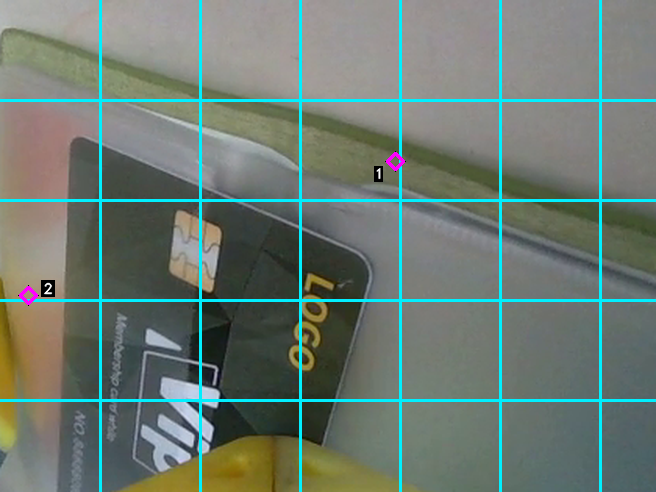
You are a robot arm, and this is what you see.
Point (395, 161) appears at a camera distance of 82 millimetres.
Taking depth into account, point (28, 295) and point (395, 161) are 96 millimetres apart.
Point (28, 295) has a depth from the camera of 134 millimetres.
